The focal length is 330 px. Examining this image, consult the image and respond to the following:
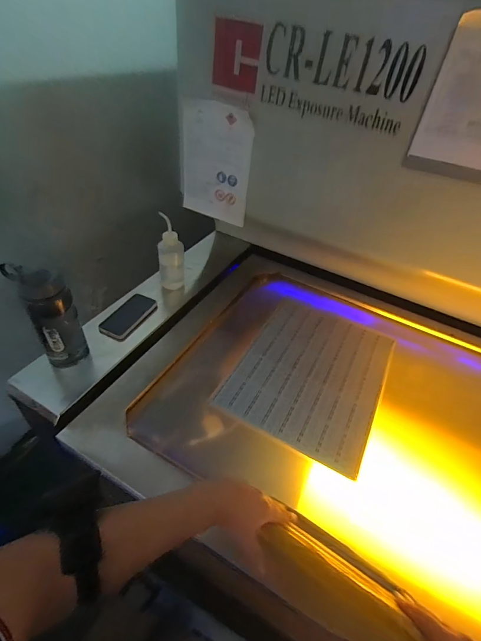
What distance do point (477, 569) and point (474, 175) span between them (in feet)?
2.885

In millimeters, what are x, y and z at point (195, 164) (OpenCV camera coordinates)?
(-121, -425, 905)

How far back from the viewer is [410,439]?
3.307 ft

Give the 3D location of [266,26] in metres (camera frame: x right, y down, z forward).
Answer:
(0.050, -0.574, 0.650)

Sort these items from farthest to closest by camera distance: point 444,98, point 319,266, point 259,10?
point 319,266
point 259,10
point 444,98

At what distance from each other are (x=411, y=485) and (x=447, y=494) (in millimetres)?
85

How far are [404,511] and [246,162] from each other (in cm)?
101.8

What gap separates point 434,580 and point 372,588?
20.94 inches

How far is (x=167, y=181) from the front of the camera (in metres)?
1.175

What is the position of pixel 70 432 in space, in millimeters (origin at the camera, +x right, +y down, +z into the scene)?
(-336, 221, 658)

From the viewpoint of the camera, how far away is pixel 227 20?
0.681m

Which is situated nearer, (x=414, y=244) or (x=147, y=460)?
(x=147, y=460)

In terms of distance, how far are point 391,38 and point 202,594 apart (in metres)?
1.542

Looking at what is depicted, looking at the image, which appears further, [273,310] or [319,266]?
[319,266]

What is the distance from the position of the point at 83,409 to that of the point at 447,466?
94.5 centimetres

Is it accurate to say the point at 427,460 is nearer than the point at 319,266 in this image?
Yes

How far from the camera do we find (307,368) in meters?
0.875

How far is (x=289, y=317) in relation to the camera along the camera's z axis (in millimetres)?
1008

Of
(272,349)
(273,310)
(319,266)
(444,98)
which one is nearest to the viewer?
(444,98)

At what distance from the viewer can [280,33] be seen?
0.647 meters

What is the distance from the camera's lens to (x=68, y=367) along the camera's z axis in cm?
74.8

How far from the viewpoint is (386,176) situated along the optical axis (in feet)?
2.277

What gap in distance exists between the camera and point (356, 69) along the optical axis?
620mm
